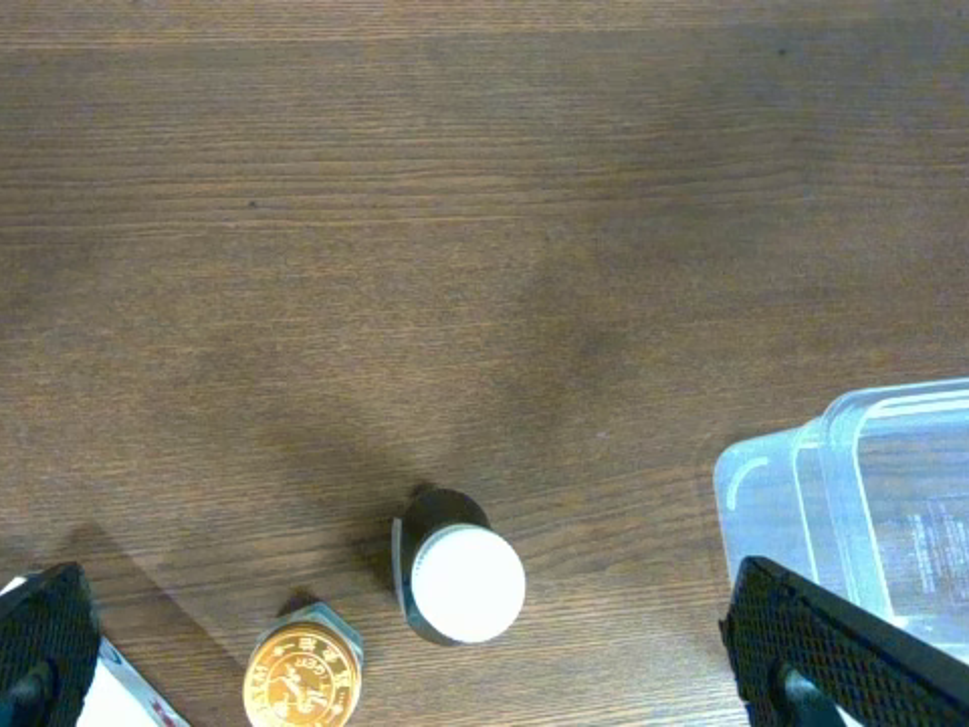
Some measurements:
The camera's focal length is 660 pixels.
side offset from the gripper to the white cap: 14 millimeters right
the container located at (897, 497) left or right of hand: right
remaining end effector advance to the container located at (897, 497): 176 millimeters
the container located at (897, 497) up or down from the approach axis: down
